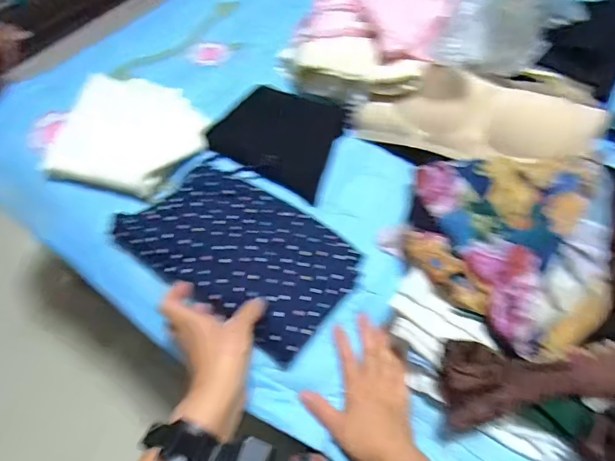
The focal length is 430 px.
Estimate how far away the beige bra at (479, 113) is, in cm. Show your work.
Edges: (362, 103), (584, 153)
Actual size ≈ 33.1 cm
Size in pixels = sqrt((584 - 362)^2 + (153 - 103)^2) = 228 px
Depth = focal length * actual size / size in pixels = 430 * 33.1 / 228 = 62.4 cm
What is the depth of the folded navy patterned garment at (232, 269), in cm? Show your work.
Edges: (117, 213), (302, 348)
Actual size ≈ 29.3 cm
Size in pixels = sqrt((302 - 117)^2 + (348 - 213)^2) = 229 px
Depth = focal length * actual size / size in pixels = 430 * 29.3 / 229 = 55.0 cm
